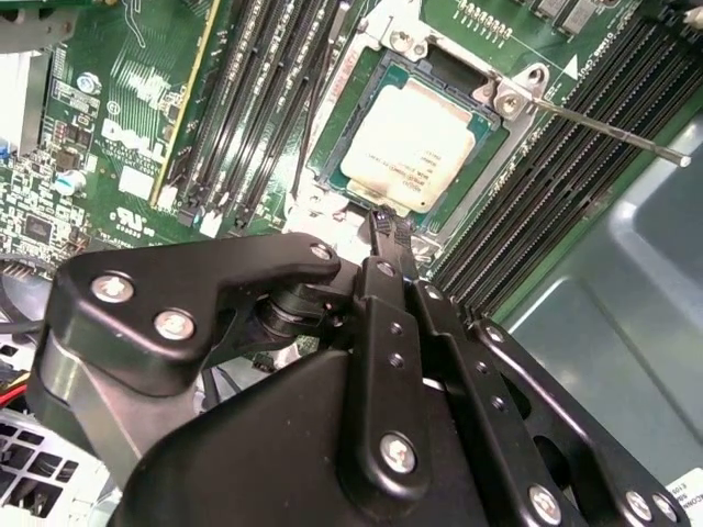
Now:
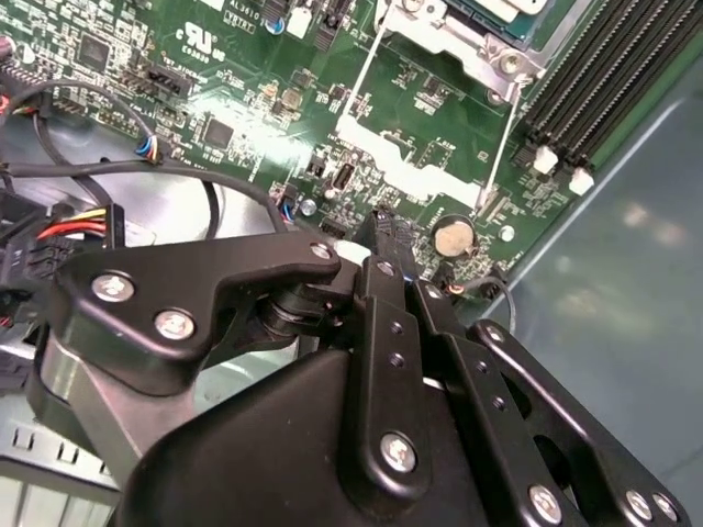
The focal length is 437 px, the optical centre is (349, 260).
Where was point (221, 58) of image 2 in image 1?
[151, 234]
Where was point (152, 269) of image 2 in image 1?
on the gripper
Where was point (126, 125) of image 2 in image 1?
hidden
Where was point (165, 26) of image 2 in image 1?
[99, 210]
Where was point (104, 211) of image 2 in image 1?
hidden
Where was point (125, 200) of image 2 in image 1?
hidden
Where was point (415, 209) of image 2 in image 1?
hidden
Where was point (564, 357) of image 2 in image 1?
hidden
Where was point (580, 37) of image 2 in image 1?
[472, 224]
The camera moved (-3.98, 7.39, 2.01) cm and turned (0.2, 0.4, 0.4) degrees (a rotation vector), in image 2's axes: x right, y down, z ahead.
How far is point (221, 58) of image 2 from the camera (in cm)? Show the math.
In image 1: (151, 234)
Lens distortion: small
Without the rotation = (151, 234) rotated by (-0.2, -0.4, -0.4) degrees = (147, 237)
Shift in y = 237 - 58 = 179 px
Pixels from centre = 237 - 260 = -23 px
Depth = (focal length × move down - pixels from centre × move ahead) / shift = (437 × 7.39 - (-23) × 2.01) / 179 = (3229.43 - (-46.23)) / 179 = 3275.66 / 179 = 18.3 cm
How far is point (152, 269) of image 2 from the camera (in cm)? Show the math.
In image 1: it moves with the camera, so can't triangulate
Depth ≈ 8.1 cm
